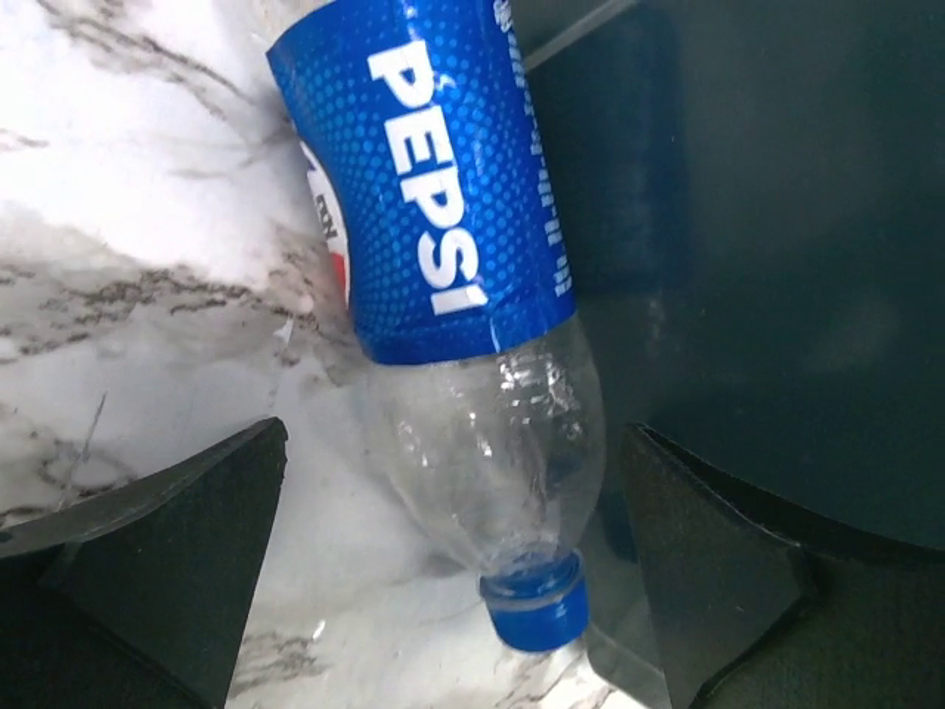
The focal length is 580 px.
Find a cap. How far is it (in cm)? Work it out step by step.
Pixel: (536, 606)
Opposite edges: (493, 621), (587, 594)
Apparent span = √((587 - 493)² + (621 - 594)²) = 98 px
True span ≈ 2.9 cm
Depth = focal length × true span / apparent span = 580 × 2.9 / 98 = 17.2 cm
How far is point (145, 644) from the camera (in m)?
0.086
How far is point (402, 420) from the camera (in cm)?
14.4
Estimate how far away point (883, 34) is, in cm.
9.3
